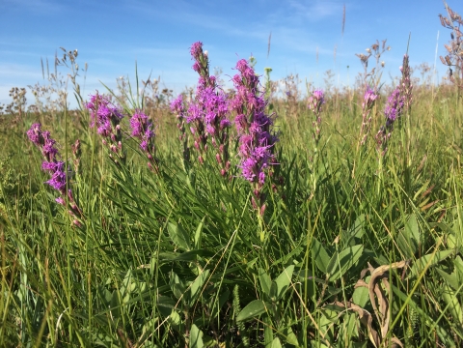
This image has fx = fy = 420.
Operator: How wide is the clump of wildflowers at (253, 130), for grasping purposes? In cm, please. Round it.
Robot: 3
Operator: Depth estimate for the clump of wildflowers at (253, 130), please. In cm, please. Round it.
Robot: 44
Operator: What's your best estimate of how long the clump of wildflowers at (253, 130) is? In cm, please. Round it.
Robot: 17
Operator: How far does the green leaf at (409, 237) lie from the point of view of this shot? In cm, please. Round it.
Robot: 41
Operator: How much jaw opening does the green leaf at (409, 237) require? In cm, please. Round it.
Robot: 2
